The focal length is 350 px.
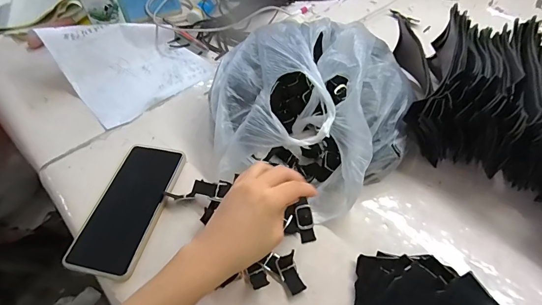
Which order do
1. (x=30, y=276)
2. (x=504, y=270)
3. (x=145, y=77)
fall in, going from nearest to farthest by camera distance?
(x=504, y=270), (x=145, y=77), (x=30, y=276)

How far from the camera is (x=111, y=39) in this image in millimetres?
562

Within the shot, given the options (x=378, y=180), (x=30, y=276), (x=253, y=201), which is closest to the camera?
(x=253, y=201)

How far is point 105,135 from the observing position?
482 millimetres

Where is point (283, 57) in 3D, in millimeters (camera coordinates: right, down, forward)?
(15, -111, 409)

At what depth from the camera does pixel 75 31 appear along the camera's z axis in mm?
531

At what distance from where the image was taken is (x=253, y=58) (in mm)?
435

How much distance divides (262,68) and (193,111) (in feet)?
0.446

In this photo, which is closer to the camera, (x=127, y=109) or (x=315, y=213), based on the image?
(x=315, y=213)

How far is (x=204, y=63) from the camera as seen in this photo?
0.570m

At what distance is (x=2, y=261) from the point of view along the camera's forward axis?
972 millimetres

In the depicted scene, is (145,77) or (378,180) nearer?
(378,180)

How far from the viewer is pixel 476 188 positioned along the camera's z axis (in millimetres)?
397

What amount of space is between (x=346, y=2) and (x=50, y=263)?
110.5cm

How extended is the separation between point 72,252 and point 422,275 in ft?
1.137

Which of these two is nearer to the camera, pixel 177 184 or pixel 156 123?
pixel 177 184

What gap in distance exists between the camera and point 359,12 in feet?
2.054

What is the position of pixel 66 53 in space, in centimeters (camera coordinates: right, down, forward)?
(-30.7, -14.8, 52.5)

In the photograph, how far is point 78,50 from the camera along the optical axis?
1.751ft

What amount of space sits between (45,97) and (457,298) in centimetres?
59.7

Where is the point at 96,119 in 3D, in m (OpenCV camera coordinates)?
(-0.250, -0.048, 0.501)

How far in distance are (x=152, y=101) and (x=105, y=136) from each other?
8.2 cm

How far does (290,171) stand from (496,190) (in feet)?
0.796
